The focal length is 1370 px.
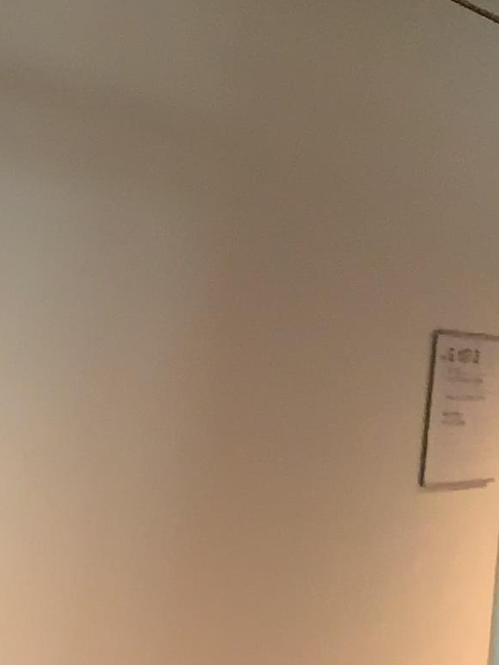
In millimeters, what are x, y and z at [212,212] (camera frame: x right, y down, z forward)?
(-40, -128, 1453)

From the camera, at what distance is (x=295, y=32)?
1545 millimetres

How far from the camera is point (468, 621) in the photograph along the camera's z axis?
6.71 feet

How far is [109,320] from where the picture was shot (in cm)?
134

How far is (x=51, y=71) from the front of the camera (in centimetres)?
124

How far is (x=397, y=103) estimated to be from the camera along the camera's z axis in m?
1.76

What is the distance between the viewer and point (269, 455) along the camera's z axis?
158 cm

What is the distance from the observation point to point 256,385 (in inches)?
60.8

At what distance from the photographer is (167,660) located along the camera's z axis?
1.46 meters

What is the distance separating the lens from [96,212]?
131cm
